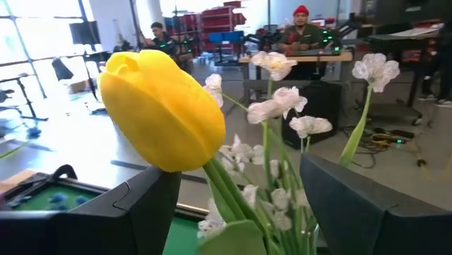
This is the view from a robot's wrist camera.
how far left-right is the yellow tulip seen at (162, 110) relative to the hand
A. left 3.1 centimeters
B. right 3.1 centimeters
A

